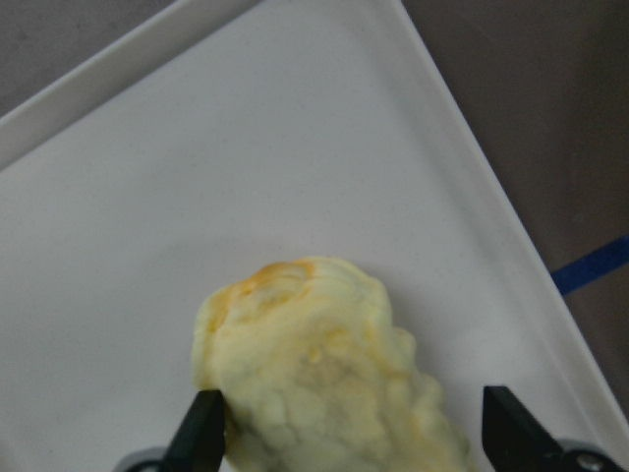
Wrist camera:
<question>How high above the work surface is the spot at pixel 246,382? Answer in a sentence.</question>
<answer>The spot at pixel 246,382 is 0.042 m above the work surface.</answer>
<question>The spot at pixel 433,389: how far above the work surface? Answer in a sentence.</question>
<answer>The spot at pixel 433,389 is 0.031 m above the work surface.</answer>
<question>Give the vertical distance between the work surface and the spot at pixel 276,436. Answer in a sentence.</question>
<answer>Measured up from the work surface, the spot at pixel 276,436 is at 0.044 m.</answer>
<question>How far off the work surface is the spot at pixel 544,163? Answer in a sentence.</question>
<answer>Relative to the work surface, the height of the spot at pixel 544,163 is 0.000 m.</answer>
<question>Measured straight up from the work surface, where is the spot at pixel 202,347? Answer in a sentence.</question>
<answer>The spot at pixel 202,347 is 0.035 m above the work surface.</answer>
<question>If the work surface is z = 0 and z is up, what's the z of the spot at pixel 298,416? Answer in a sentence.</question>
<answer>Measured up from the work surface, the spot at pixel 298,416 is at 0.044 m.</answer>
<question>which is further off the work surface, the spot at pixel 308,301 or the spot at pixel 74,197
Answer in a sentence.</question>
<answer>Of the spot at pixel 308,301 and the spot at pixel 74,197, the spot at pixel 308,301 is higher.</answer>
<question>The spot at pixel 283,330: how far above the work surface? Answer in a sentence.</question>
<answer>Relative to the work surface, the height of the spot at pixel 283,330 is 0.040 m.</answer>
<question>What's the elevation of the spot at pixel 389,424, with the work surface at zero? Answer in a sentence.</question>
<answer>Measured up from the work surface, the spot at pixel 389,424 is at 0.044 m.</answer>
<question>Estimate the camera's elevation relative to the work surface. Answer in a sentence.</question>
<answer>The lens's height over the work surface is 0.166 m.</answer>
